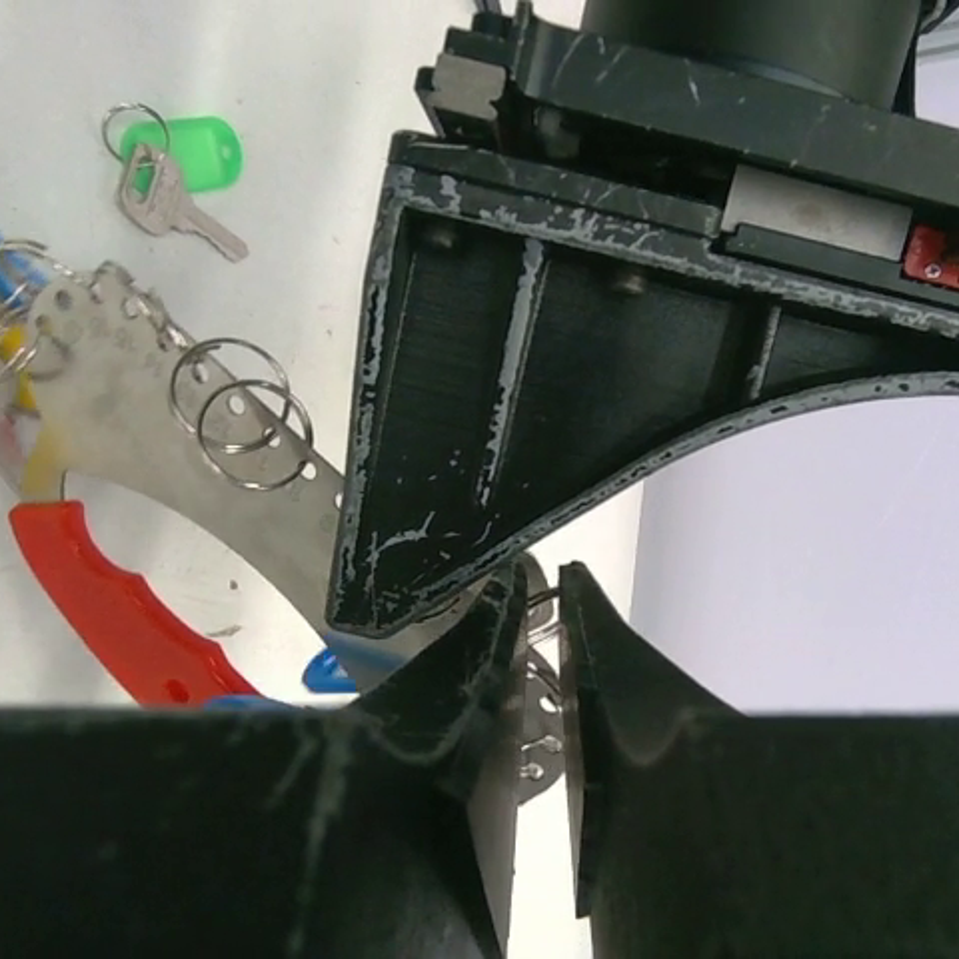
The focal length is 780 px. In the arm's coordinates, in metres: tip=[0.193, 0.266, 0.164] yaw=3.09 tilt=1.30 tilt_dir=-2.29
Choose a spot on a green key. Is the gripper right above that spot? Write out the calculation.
Green key: pixel (202, 148)
Going straight down, the gripper lands at: (43, 542)
Offset right in the image ~ 0.052 m
Offset up in the image ~ 0.126 m
Image right, in the arm's axes = (cos(yaw), sin(yaw)) = (cos(3.09), sin(3.09)) = (-0.999, 0.052)
Image up, in the arm's axes = (-sin(yaw), cos(yaw)) = (-0.052, -0.999)
Move = offset right * image right + offset up * image up = 0.052 * (-0.999, 0.052) + 0.126 * (-0.052, -0.999) = (-0.058, -0.123) m
Goal = tip + move = (0.193, 0.266) + (-0.058, -0.123) = (0.135, 0.143) m
Length of the move = sqrt((-0.058)**2 + (-0.123)**2) = 0.136 m
Lined up (within 0.02 m)? 0.136 >= 0.02, so no
